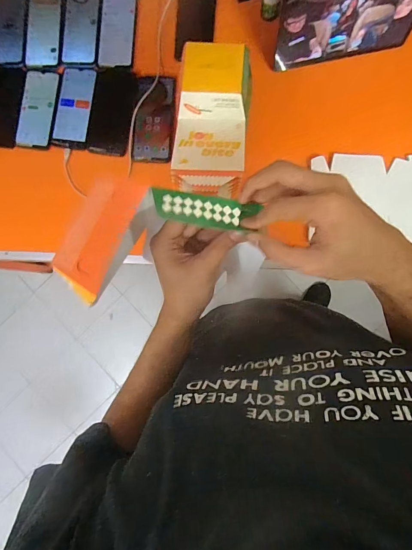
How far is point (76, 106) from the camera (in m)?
0.667
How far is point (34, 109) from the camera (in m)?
0.670
